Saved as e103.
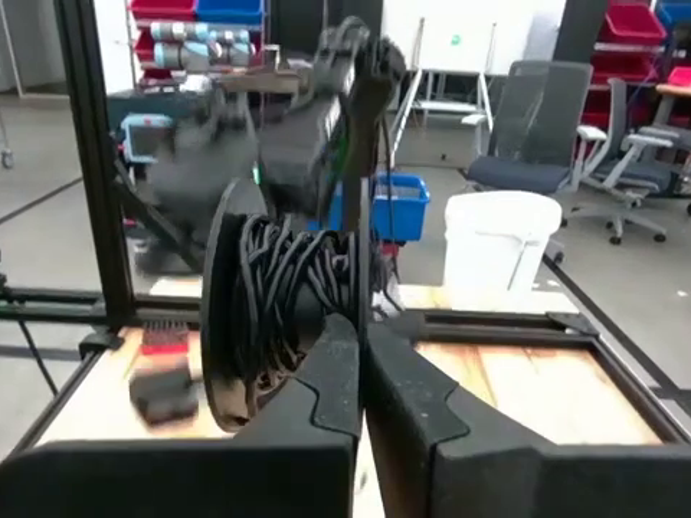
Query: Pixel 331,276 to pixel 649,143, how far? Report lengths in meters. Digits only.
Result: 3.61
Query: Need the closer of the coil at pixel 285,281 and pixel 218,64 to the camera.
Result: coil at pixel 285,281
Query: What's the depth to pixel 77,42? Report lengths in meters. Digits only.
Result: 0.53
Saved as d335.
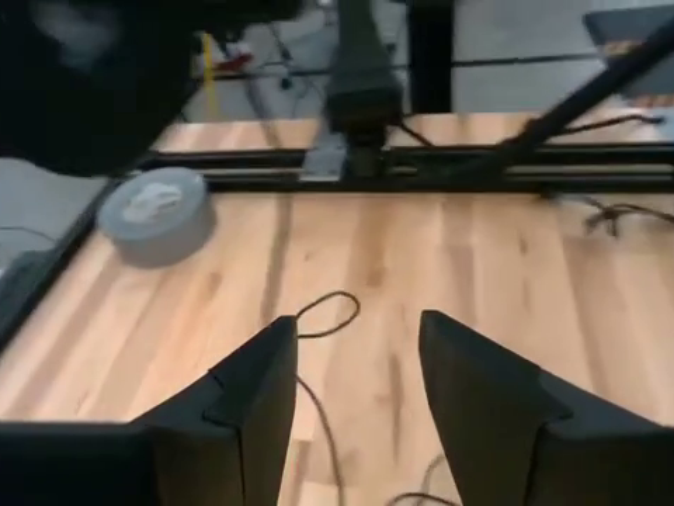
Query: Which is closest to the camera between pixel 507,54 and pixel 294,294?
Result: pixel 294,294
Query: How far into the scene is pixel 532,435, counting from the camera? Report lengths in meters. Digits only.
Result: 0.06
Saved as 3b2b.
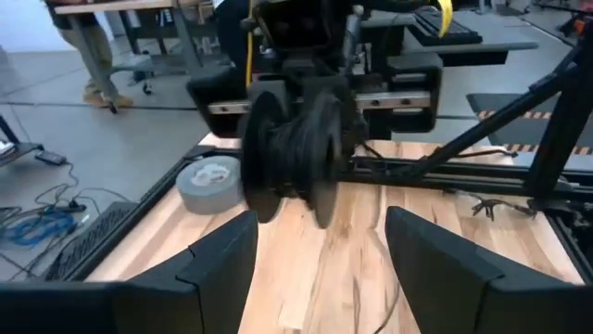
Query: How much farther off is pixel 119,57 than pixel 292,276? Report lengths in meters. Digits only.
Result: 2.79
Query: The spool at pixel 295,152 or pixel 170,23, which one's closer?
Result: spool at pixel 295,152
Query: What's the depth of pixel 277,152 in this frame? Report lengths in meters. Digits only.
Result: 0.14
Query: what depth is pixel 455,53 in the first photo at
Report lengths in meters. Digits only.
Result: 4.32
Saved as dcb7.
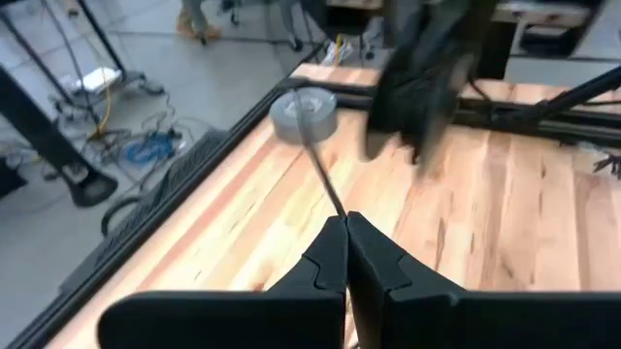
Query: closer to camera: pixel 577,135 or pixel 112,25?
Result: pixel 577,135
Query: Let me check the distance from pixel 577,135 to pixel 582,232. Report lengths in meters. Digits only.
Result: 0.19
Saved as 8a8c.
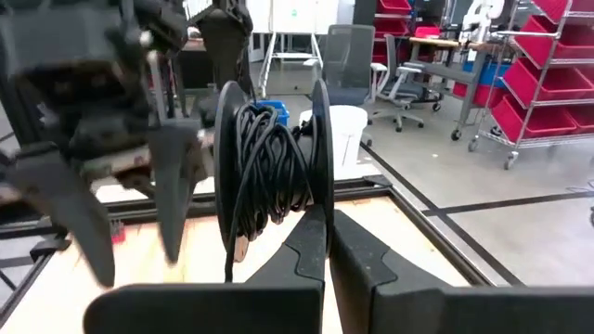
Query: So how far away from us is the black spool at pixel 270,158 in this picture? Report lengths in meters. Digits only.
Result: 0.11
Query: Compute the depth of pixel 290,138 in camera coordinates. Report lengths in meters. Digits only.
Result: 0.11
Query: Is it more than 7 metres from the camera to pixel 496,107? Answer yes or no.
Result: No.
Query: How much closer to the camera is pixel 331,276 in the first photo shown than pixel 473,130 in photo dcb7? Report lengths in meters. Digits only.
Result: 0.46
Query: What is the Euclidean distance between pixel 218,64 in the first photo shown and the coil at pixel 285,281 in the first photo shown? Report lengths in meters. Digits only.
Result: 2.65
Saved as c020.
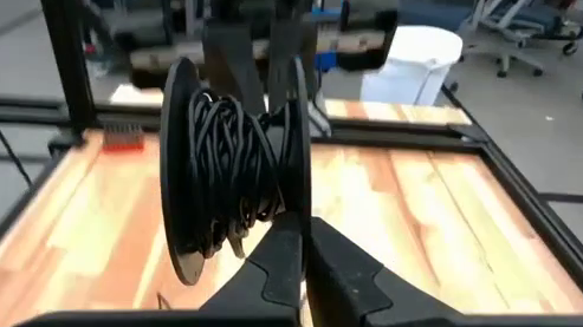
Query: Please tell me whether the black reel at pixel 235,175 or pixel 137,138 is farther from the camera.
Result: pixel 137,138
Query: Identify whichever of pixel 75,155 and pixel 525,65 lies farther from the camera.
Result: pixel 525,65
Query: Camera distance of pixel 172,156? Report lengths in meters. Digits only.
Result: 0.11
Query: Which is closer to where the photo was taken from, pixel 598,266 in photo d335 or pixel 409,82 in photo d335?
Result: pixel 598,266 in photo d335
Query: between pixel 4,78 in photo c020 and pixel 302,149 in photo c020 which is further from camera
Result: pixel 4,78 in photo c020
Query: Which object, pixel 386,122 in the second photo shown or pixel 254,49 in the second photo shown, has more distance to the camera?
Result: pixel 254,49 in the second photo shown
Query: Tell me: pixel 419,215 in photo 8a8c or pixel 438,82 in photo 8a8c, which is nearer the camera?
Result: pixel 419,215 in photo 8a8c
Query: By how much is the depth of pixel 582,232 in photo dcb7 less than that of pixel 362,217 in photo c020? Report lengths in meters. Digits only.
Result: 0.15
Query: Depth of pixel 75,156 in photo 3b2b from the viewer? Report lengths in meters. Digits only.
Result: 2.35
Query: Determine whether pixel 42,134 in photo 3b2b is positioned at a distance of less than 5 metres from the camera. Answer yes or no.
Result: Yes.
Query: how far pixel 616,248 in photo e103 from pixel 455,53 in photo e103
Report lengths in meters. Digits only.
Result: 2.29
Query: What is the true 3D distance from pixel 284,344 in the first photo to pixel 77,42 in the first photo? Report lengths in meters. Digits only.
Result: 0.58
